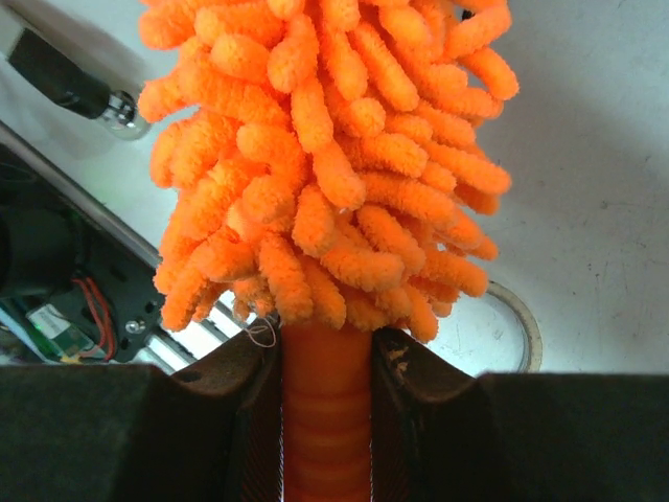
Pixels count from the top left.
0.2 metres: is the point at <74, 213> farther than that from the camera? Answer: yes
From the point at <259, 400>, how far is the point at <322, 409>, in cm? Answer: roughly 3.2 centimetres
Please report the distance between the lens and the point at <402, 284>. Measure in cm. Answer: roughly 10.8 centimetres
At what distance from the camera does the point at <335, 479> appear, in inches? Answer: roughly 4.0 inches
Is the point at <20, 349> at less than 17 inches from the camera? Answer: yes
